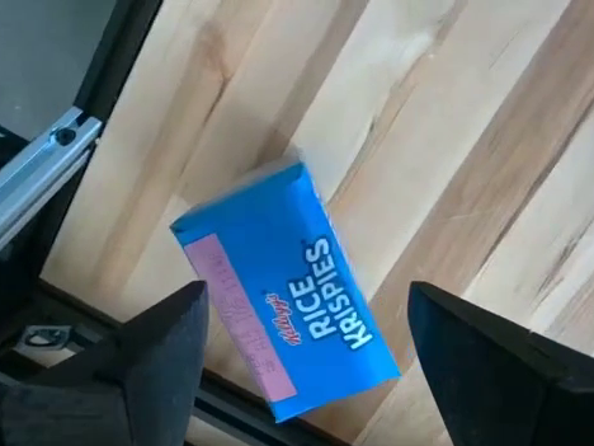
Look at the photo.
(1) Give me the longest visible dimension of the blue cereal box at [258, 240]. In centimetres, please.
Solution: 6.8
